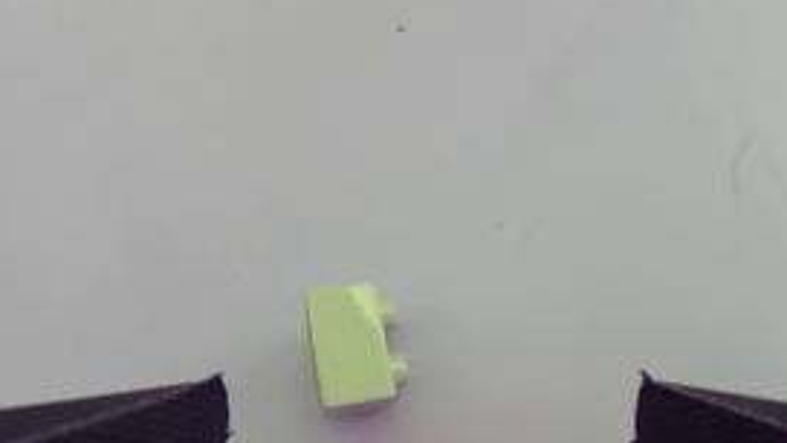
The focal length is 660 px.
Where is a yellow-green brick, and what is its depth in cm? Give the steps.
Location: (345, 308)
Edge pixels: (345, 287), (365, 401)
Span in the image = √((365 − 345)² + (401 − 287)²) = 116 px
Physical span ≈ 3.0 cm
Depth = focal length × physical span / span in the image = 660 × 3.0 / 116 = 17.1 cm
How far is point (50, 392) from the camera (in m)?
0.261
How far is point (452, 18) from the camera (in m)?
0.216
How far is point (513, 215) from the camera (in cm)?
19.0
